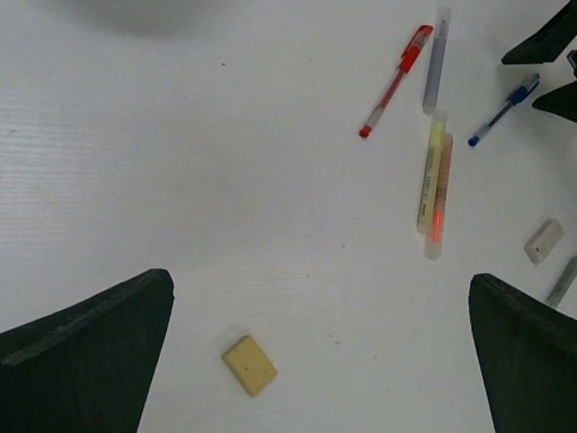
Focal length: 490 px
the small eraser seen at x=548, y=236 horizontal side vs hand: right
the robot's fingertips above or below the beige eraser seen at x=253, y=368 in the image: above
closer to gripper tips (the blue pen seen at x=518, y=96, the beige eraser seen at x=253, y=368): the beige eraser
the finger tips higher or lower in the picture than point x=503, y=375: higher
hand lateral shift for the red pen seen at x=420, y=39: 8 centimetres to the right
